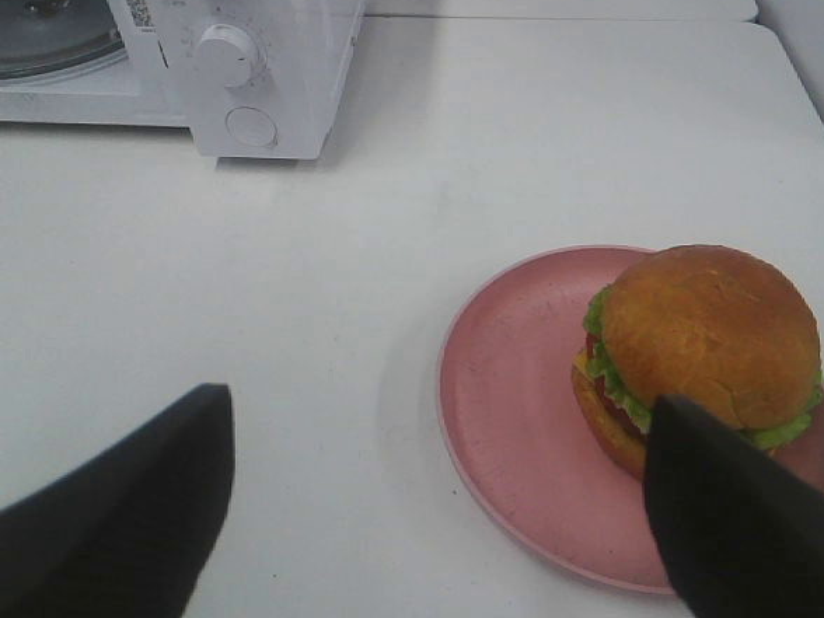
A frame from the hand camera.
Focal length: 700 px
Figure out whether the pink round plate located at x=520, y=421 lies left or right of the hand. Right.
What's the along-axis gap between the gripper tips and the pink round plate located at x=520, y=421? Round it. Approx. 22 cm.
